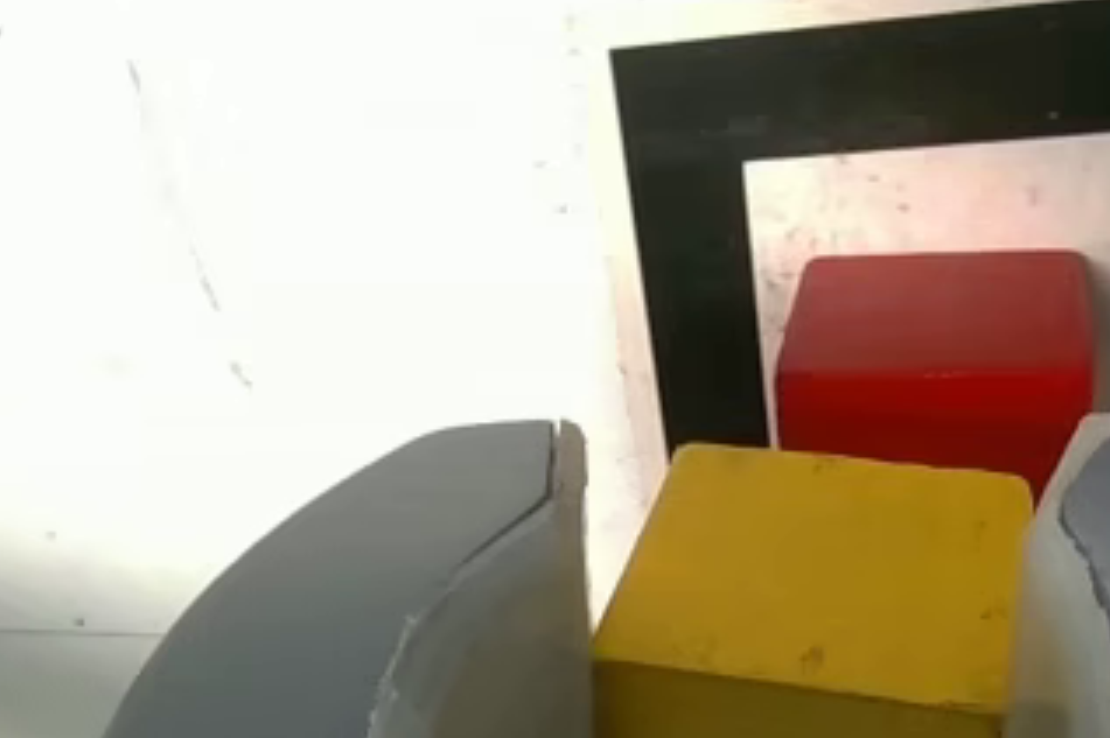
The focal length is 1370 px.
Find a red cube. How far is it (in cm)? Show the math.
Position in the image: (919, 355)
Edge pixels: (779, 374), (1090, 374)
Apparent span = 1090 - 779 = 311 px
Actual span ~ 3.9 cm
Depth = focal length * actual span / apparent span = 1370 * 3.9 / 311 = 17.2 cm
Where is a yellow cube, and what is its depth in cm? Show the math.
Position in the image: (803, 641)
Edge pixels: (598, 686), (998, 728)
Apparent span = sqrt((998 - 598)**2 + (728 - 686)**2) = 402 px
Actual span ~ 3.4 cm
Depth = focal length * actual span / apparent span = 1370 * 3.4 / 402 = 11.6 cm
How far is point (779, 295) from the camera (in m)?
0.215
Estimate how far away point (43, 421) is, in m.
0.267
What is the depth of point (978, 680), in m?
0.115
